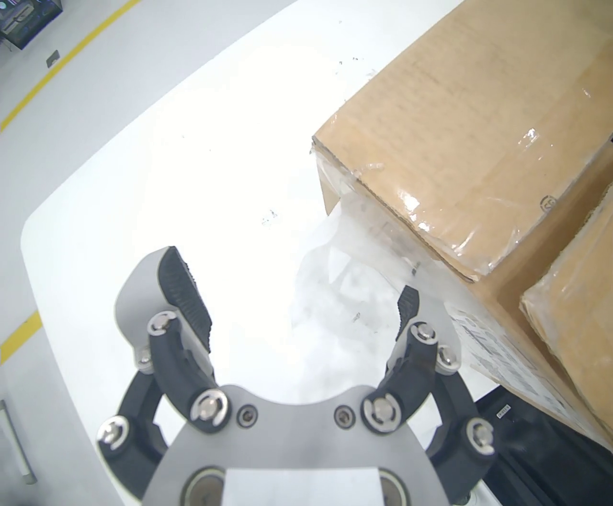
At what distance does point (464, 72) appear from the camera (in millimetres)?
123

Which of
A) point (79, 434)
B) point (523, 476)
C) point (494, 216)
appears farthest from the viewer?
point (523, 476)

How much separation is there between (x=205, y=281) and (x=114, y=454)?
26.2cm

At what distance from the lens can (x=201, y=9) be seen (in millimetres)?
701

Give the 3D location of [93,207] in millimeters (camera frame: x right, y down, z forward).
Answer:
(-330, -78, 351)

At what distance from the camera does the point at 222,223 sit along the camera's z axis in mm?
315

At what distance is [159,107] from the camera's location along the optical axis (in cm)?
35.2

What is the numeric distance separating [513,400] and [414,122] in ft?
2.536

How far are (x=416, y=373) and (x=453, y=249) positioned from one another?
0.235 ft

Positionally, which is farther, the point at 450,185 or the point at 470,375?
the point at 470,375

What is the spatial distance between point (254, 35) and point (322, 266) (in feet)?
1.242

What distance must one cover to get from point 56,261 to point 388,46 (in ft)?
2.020

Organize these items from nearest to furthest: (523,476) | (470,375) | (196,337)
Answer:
(196,337), (470,375), (523,476)

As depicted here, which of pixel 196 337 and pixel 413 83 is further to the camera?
pixel 413 83

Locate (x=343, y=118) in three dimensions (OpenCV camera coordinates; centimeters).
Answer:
(2.6, -8.0, 13.2)

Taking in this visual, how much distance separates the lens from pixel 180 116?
0.344 meters

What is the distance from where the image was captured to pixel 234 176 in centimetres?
32.0

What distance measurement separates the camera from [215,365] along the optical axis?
290 millimetres

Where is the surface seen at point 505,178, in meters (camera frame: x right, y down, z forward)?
(0.109, -0.041, 0.113)

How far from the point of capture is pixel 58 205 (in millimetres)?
363

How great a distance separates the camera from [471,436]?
6.1 centimetres

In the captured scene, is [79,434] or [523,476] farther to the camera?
[523,476]

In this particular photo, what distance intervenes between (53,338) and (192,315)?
439 millimetres
